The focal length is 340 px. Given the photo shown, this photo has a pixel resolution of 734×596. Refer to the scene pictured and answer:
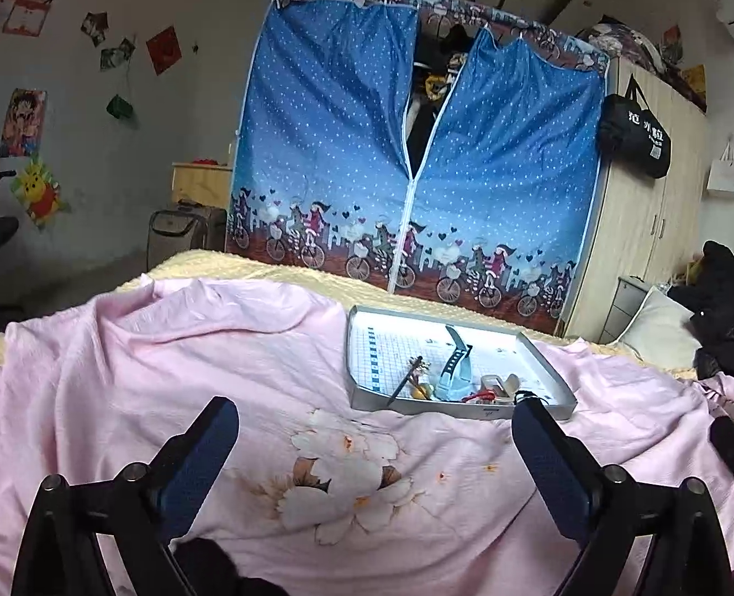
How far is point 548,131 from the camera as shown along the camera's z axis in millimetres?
1086

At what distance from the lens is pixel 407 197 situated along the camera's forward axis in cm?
122.9

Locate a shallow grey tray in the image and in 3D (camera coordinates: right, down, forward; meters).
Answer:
(365, 402), at (-0.002, 0.123, 0.388)

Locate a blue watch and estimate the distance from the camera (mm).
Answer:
(453, 368), 429 mm

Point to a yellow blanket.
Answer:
(271,272)

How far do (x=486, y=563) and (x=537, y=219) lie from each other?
4.101ft

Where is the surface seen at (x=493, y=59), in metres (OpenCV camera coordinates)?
(0.495, -0.950, 1.030)

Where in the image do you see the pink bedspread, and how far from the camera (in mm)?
[205,352], 369 mm

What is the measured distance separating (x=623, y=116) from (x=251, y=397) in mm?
1526

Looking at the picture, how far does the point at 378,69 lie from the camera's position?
1.10 metres

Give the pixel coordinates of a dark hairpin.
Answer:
[406,377]

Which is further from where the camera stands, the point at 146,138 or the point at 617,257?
the point at 146,138

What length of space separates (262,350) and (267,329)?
0.202 ft

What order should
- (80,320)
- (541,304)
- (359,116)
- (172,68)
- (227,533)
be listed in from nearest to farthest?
(227,533), (80,320), (359,116), (541,304), (172,68)

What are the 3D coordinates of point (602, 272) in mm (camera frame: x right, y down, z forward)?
(1060, -118, 1258)

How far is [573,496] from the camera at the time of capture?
0.201 ft

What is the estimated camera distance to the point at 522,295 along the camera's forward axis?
1285 millimetres

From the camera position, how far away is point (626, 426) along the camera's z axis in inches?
15.46

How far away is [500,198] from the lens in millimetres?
1177

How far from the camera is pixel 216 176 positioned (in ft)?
4.89

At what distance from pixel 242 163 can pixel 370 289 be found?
0.91 meters

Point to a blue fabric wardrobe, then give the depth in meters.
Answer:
(415, 153), 1.209 meters

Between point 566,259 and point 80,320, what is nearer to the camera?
point 80,320
